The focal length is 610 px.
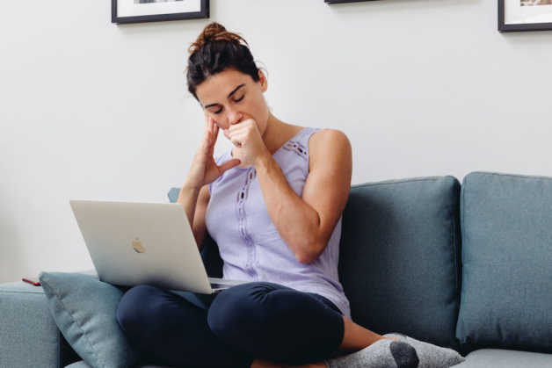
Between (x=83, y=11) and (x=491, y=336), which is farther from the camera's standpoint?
(x=83, y=11)

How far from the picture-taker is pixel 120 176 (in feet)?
7.28

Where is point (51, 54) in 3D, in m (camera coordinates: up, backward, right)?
(0.49, -2.30, -0.85)

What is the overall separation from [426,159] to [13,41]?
1.63 metres

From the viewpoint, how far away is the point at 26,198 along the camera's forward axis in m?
2.34

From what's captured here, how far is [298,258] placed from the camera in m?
1.44

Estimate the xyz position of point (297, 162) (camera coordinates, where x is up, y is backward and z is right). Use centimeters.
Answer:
(5, -158, 6)

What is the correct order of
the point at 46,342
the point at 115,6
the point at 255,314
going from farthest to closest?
the point at 115,6 → the point at 46,342 → the point at 255,314

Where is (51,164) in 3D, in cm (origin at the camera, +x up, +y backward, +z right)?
(7, -231, -86)

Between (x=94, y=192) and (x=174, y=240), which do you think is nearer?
(x=174, y=240)

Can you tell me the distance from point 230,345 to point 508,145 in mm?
1049

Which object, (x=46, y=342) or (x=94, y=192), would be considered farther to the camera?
(x=94, y=192)

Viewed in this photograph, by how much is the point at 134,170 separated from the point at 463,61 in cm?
119

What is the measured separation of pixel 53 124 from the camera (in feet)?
7.55

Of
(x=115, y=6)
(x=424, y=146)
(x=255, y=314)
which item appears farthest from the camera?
(x=115, y=6)

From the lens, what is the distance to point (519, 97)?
1.76 metres

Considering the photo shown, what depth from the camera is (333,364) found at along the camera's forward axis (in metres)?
1.22

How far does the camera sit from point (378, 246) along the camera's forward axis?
5.13 feet

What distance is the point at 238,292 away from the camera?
3.94ft

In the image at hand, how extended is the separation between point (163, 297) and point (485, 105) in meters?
1.10

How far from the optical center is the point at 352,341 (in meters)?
1.26

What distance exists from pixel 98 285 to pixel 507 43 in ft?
4.31

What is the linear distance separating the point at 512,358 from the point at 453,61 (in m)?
0.90
